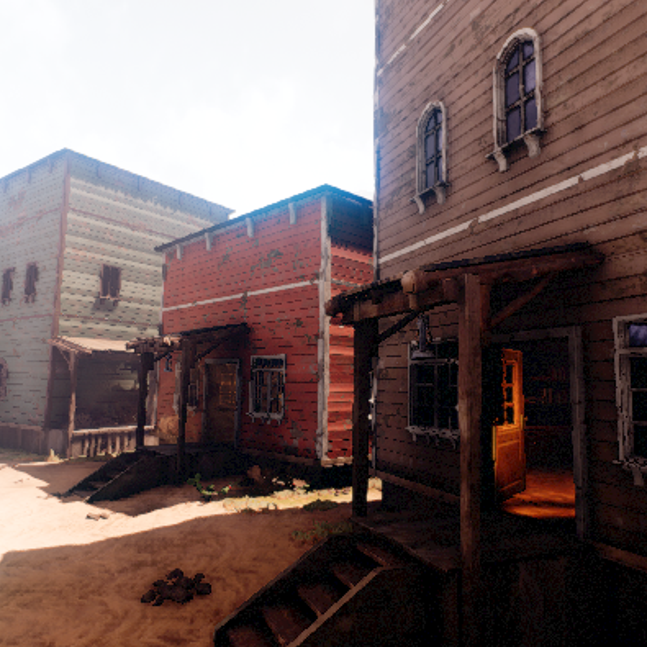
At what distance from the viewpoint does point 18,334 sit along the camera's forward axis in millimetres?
20728

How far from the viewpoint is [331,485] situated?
11.8m

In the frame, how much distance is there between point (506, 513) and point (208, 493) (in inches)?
237

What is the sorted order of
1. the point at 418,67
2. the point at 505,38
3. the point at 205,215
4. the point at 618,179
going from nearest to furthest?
the point at 618,179 → the point at 505,38 → the point at 418,67 → the point at 205,215

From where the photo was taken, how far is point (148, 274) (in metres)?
22.3

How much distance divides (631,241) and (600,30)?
8.30 ft

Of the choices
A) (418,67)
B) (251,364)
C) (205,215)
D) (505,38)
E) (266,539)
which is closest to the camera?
(505,38)

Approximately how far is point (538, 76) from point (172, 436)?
13752mm

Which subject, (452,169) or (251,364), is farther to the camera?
(251,364)

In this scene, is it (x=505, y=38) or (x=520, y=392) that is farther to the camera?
(x=520, y=392)

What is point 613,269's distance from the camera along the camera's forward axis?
5.49 m

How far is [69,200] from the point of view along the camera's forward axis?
19.8 metres

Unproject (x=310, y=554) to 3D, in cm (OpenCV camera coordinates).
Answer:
(-13, 254, 581)

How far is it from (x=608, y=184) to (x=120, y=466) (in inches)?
475

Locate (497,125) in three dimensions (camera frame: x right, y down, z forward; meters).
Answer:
(2.46, -2.80, 7.28)

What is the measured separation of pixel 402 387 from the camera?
9.28m

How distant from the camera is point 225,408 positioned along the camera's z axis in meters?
15.4

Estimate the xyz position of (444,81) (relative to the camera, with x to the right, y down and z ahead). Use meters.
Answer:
(2.03, -4.03, 8.59)

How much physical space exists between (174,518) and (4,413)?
48.9ft

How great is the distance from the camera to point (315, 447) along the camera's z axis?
1165 centimetres

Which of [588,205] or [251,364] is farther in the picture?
[251,364]

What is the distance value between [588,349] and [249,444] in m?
9.50

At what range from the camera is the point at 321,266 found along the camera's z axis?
11983 millimetres
